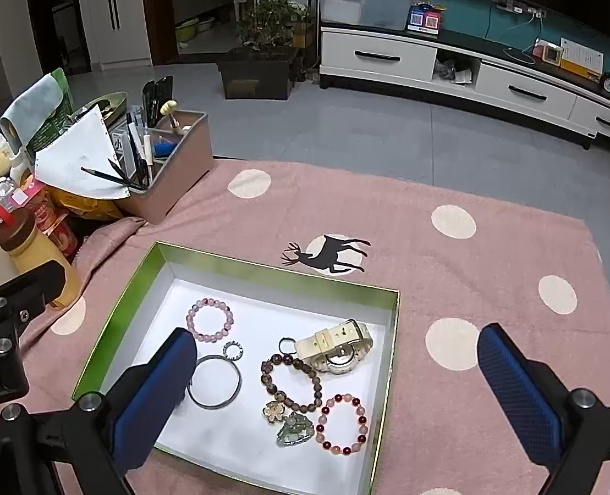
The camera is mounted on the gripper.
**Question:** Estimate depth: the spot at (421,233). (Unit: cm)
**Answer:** Somewhere near 46.3 centimeters.

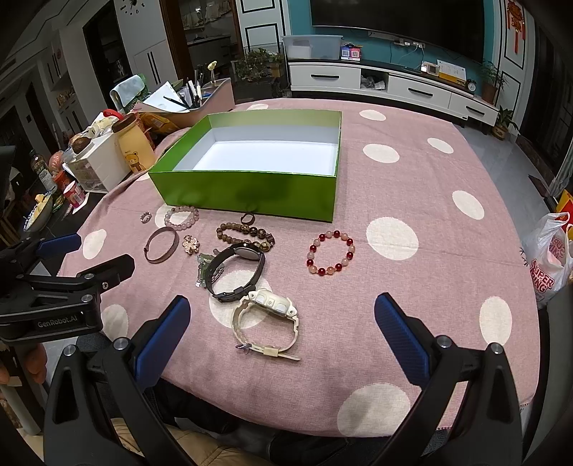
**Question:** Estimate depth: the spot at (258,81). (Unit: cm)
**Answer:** Somewhere near 157.2 centimeters.

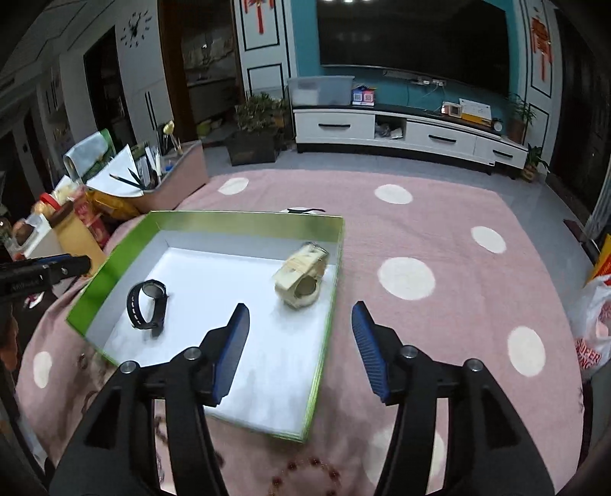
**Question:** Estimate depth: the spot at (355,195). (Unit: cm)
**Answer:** Somewhere near 41.2 centimeters.

